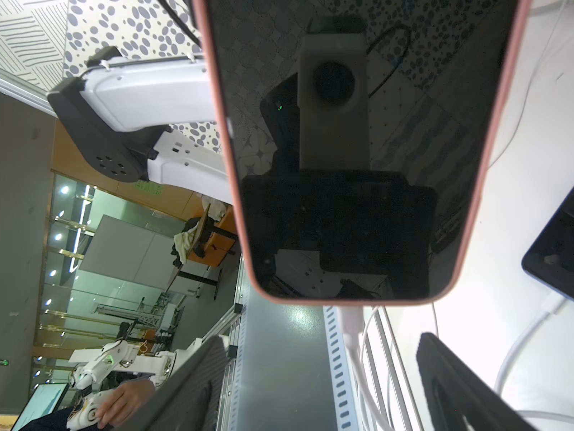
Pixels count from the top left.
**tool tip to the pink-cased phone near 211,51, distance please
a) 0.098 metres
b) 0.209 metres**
a) 0.098 metres

